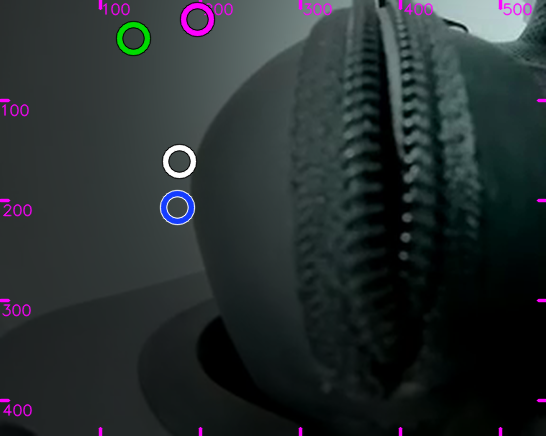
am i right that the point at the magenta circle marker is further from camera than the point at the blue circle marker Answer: Nope.
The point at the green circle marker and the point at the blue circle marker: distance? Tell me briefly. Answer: Estimated: 44.0 cm.
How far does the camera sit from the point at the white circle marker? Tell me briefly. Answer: Estimated at 75.1 cm.
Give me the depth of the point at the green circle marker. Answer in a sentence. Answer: The camera is 66.0 cm from the point at the green circle marker.
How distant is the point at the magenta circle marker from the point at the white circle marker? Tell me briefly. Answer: Straight line: 34.3 cm.
